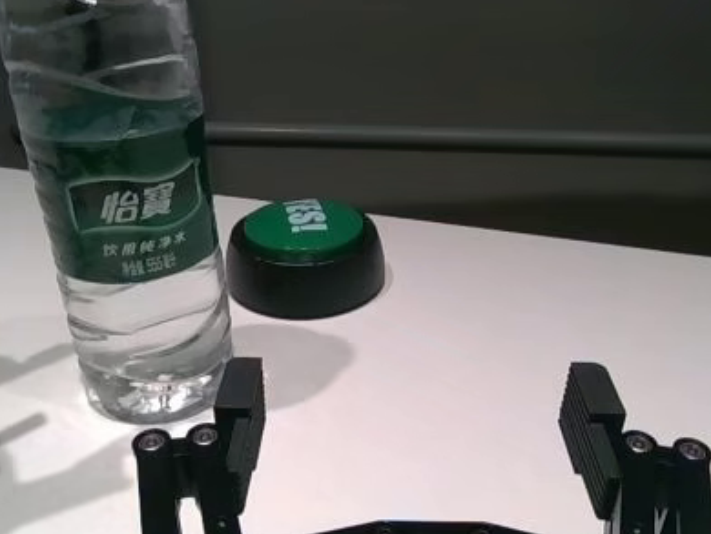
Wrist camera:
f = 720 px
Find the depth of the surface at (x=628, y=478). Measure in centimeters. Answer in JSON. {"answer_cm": 13.1}
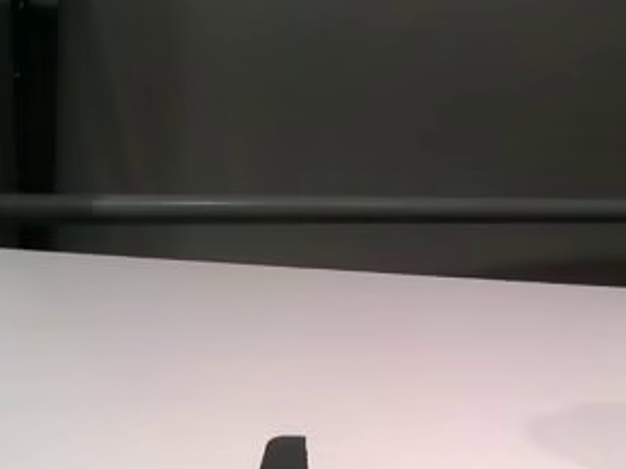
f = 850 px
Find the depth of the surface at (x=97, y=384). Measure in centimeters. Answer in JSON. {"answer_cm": 34.9}
